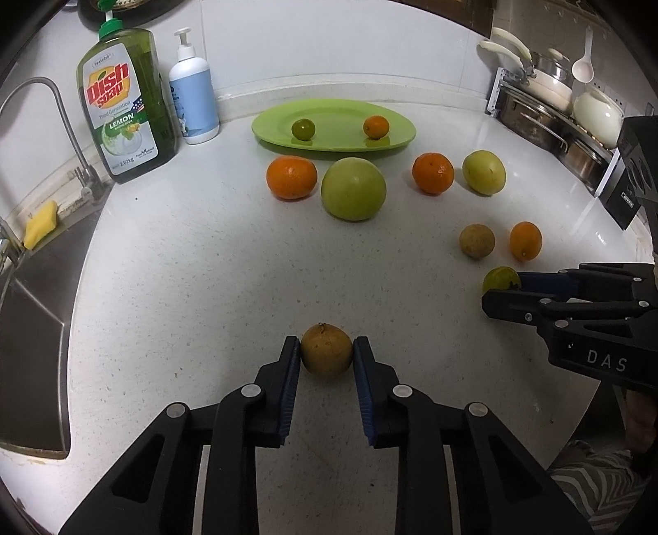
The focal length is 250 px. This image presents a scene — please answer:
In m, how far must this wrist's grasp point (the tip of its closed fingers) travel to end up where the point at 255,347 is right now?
0.039

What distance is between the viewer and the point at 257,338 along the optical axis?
5.40 inches

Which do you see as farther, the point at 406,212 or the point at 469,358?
the point at 406,212

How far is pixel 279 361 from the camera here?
9.6 cm

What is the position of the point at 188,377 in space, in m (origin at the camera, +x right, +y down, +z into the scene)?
(-0.078, 0.056, 0.120)

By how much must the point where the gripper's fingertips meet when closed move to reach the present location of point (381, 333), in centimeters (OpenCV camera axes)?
(3.2, -0.3, 0.9)

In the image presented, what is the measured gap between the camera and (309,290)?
0.156 m

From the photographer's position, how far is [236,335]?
13.8cm

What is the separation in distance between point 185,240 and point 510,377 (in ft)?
0.840

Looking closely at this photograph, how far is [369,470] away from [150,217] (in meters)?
0.270

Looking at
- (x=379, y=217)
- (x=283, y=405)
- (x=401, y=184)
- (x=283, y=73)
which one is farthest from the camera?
(x=283, y=73)

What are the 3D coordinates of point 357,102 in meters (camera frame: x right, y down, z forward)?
(0.053, -0.294, 0.345)

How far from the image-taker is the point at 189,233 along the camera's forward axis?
186 mm

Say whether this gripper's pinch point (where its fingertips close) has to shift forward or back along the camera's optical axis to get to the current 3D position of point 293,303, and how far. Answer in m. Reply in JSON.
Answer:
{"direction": "forward", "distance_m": 0.020}

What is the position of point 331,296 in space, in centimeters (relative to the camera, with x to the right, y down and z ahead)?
(0.4, 1.1, 15.4)

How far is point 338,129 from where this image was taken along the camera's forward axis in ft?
0.987

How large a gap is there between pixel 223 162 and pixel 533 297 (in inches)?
12.33

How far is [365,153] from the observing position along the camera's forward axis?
0.867ft

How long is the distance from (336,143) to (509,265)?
22.7 cm

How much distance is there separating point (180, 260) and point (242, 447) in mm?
159

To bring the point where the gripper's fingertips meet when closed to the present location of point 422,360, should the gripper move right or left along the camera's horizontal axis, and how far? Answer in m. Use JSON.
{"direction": "right", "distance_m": 0.055}

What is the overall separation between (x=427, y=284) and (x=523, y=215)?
186mm

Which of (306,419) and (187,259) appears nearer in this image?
(306,419)

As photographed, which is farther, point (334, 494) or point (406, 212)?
point (406, 212)

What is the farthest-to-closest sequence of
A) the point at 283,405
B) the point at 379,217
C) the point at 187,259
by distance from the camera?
the point at 379,217
the point at 187,259
the point at 283,405

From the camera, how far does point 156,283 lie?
157 millimetres

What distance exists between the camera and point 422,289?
158mm
